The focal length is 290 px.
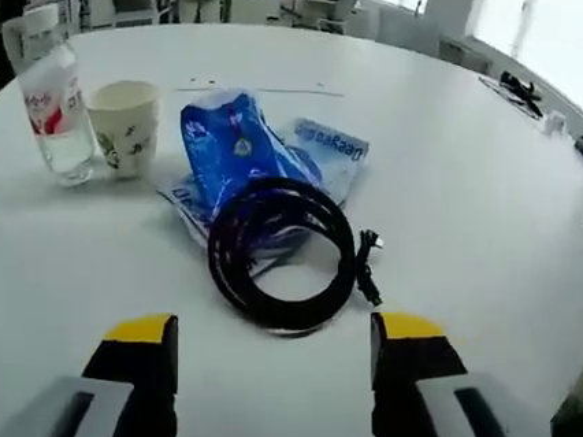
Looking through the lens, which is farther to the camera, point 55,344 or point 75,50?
point 75,50

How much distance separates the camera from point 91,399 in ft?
0.17

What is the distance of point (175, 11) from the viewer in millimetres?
1991

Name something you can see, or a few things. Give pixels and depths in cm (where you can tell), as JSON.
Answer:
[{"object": "paper cup", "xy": [125, 128], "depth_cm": 20.6}, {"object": "white table", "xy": [486, 177], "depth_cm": 38.3}, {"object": "coiled black cable", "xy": [285, 255]}, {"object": "red label", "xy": [52, 104], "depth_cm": 16.2}]

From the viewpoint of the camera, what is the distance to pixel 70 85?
0.17 m

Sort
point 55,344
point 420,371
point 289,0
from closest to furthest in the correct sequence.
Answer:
1. point 420,371
2. point 55,344
3. point 289,0

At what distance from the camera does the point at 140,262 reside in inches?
7.79

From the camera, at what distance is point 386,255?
0.810 ft

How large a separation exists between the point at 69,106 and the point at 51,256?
0.423 ft

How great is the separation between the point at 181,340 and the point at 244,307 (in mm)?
48

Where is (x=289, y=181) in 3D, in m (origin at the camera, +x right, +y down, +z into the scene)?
(-0.001, -0.027, 0.214)

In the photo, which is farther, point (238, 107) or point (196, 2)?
point (196, 2)

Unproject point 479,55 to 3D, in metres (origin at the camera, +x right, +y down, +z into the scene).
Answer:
(1.630, -1.307, 1.763)

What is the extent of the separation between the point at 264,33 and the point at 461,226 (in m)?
0.78

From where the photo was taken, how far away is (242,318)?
0.19 m

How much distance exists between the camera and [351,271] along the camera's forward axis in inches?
8.19

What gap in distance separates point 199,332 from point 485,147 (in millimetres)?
572

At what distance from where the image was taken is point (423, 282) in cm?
23.2
